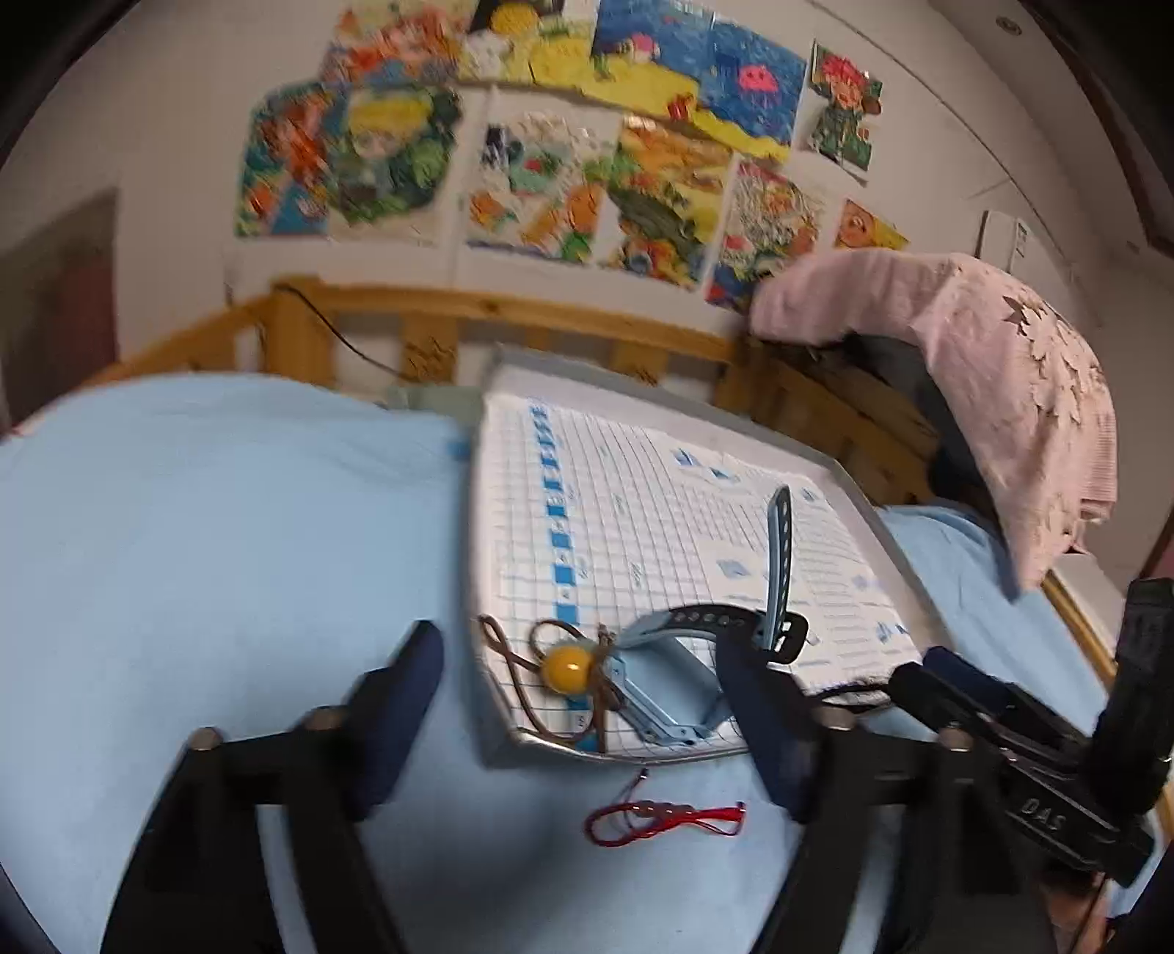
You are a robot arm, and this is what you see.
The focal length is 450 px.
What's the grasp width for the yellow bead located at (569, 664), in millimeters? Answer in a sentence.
To fit around the yellow bead located at (569, 664), the fingers should spread 17mm.
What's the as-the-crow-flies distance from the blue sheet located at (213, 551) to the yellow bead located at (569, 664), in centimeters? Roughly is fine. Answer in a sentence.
Between the blue sheet located at (213, 551) and the yellow bead located at (569, 664), the distance is 14cm.
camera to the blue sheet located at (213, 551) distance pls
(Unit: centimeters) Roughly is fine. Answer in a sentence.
The z-distance from the camera to the blue sheet located at (213, 551) is 12cm.
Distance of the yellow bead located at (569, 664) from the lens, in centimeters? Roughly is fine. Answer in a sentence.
The distance from the camera to the yellow bead located at (569, 664) is 15cm.
